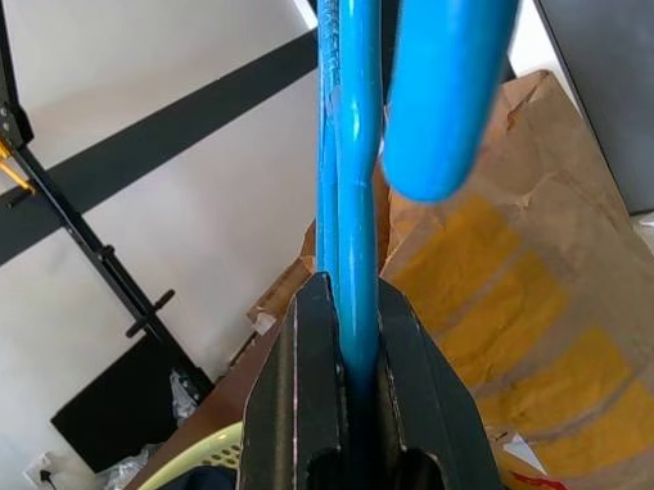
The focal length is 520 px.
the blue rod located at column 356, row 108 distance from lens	75 millimetres.
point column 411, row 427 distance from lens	67 millimetres.
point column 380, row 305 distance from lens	87 millimetres.
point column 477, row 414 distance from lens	71 millimetres.
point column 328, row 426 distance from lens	67 millimetres.
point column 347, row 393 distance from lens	77 millimetres.
